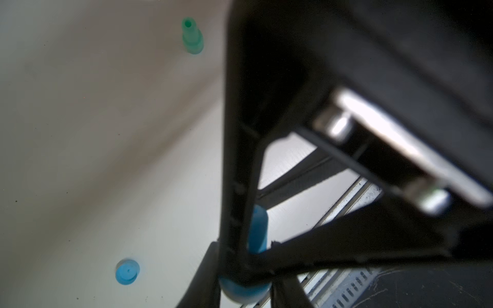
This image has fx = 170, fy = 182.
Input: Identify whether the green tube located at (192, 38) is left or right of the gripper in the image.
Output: left
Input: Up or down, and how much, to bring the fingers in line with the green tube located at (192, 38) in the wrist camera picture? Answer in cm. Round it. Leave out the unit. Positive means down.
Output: -11
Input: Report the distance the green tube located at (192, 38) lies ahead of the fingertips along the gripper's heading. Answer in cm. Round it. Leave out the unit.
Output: 19
